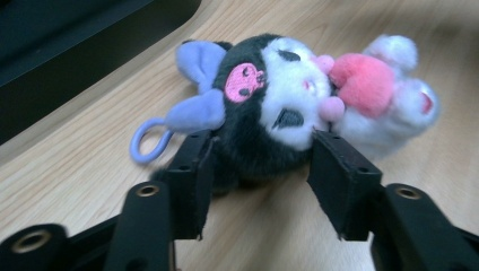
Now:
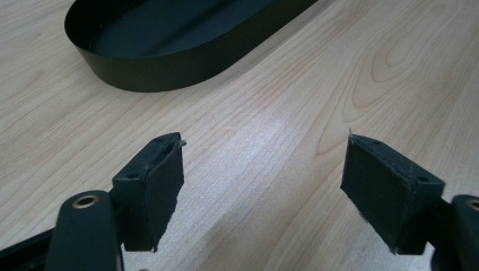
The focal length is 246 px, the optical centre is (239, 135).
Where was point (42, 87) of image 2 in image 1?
out of view
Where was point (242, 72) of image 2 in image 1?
[4, 161]
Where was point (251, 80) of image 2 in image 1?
[10, 176]
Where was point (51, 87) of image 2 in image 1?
out of view
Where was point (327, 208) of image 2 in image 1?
out of view
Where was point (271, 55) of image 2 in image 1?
[59, 131]
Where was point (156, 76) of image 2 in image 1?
out of view
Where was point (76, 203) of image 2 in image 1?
on the gripper
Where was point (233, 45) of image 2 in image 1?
out of view
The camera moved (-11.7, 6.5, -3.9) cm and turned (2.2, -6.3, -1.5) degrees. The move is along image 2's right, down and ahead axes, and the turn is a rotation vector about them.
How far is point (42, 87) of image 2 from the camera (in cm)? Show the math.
Same point in image 1: out of view, so can't triangulate
Depth by eye ~ 19.4 cm
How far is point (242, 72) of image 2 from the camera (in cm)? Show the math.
Same point in image 1: (4, 161)
Lens distortion: small
With the camera's turn undone = (4, 161) rotated by (-2.2, 6.3, 1.5) degrees = (50, 163)
Disparity in x = 50 - 242 = -192 px
Pixels from centre = 50 - 239 = -189 px
Depth = (focal length * move right - pixels from centre * move ahead) / disparity = (246 * (-11.7) - (-189) * (-3.9)) / (-192) = (-2878.2 - 737.1) / (-192) = -3615.3 / (-192) = 18.8 cm
